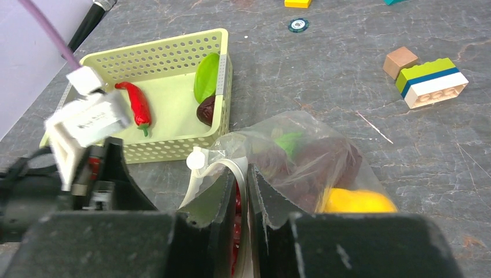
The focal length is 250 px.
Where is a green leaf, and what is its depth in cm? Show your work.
Location: (206, 76)
Opposite edges: (203, 100), (208, 54)
Span in the image = √((208 - 203)² + (100 - 54)²) = 46 px
Real span ≈ 8.2 cm
Distance from the camera = focal length × real span / span in the image = 250 × 8.2 / 46 = 44.6 cm
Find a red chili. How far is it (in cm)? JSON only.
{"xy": [136, 104], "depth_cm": 45.4}
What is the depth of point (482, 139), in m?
0.32
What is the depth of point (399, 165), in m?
0.32
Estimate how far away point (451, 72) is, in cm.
33.4
